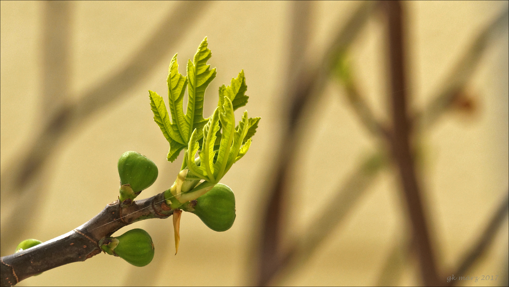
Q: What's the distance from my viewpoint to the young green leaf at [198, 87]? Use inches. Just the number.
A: 7.7
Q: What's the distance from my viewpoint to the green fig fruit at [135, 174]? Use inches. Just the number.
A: 8.0
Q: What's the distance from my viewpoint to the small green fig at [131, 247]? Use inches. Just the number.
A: 8.0
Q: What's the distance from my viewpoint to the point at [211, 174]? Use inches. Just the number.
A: 7.1
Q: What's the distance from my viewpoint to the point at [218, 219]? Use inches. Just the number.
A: 8.0
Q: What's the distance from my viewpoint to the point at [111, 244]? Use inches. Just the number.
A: 7.8
